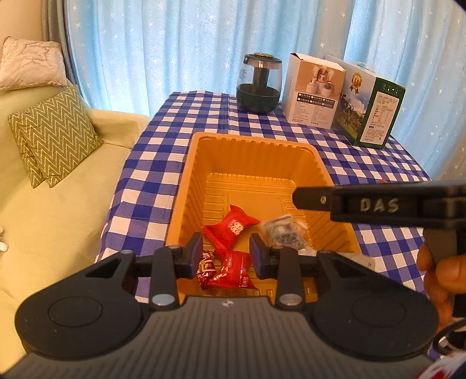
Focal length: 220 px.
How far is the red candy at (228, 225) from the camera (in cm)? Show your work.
Physical size ≈ 5.8 cm
Edges: (211, 241), (244, 212)
Size in pixels = √((244 − 211)² + (241 − 212)²) = 44 px
Depth = focal length × physical size / size in pixels = 220 × 5.8 / 44 = 29.0 cm
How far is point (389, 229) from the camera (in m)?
0.31
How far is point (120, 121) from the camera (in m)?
0.93
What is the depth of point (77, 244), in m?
0.60
